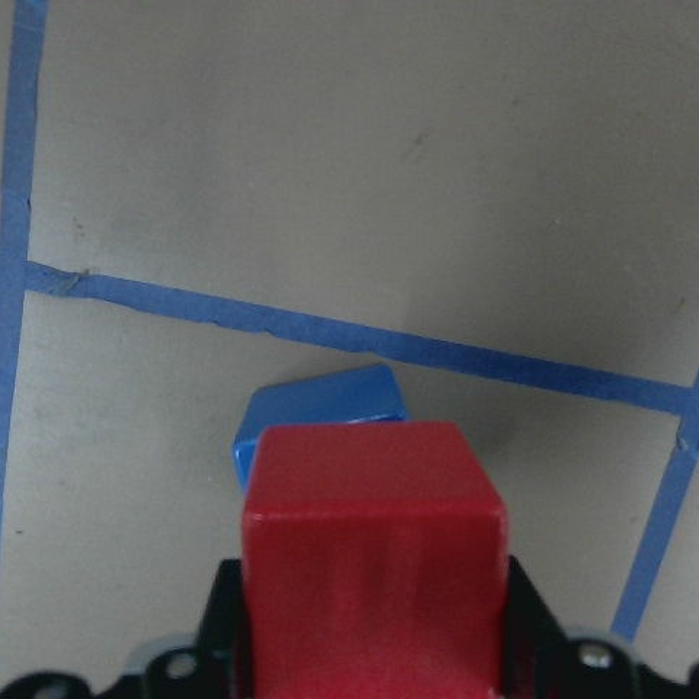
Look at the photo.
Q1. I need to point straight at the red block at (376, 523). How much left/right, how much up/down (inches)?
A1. Right by 0.0 inches, up by 1.1 inches

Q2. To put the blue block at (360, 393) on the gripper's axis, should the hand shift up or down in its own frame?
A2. Up

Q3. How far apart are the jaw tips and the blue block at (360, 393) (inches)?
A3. 2.4 inches

